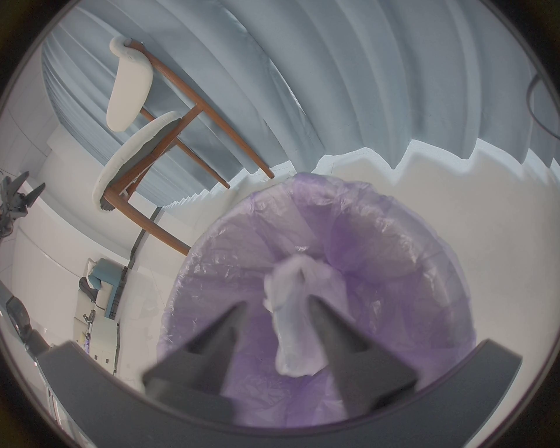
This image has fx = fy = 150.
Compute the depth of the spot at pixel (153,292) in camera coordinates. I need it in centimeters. Around 77.9 cm.
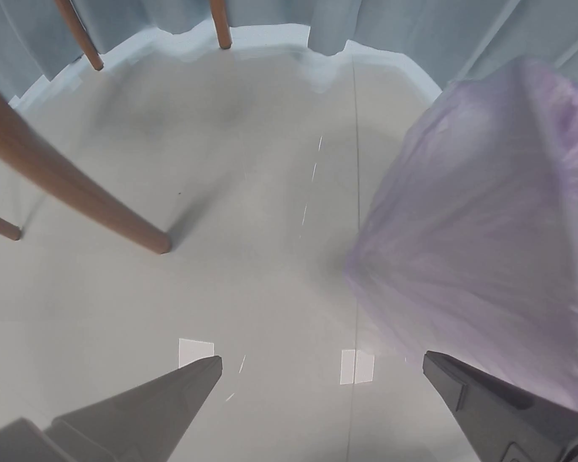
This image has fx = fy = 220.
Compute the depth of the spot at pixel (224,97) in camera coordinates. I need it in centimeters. Around 33.4 cm.
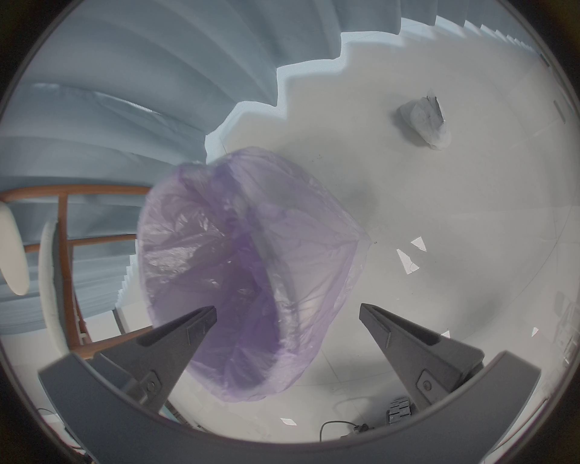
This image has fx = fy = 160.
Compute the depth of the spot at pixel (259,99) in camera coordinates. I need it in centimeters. Around 31.8 cm.
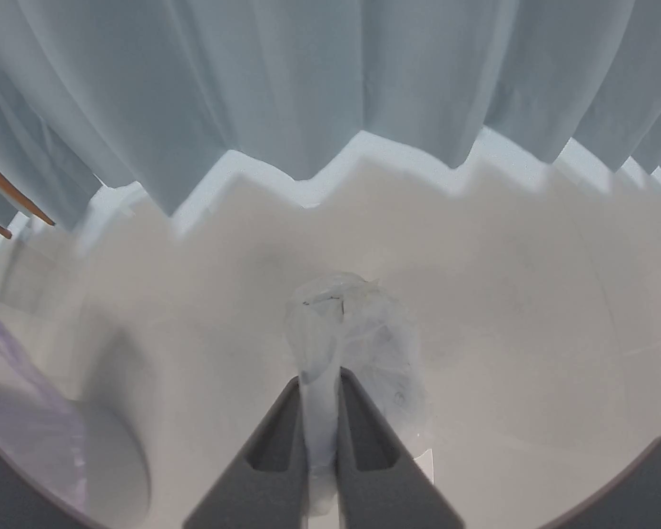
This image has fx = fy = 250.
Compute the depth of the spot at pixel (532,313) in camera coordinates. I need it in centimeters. Around 23.4 cm.
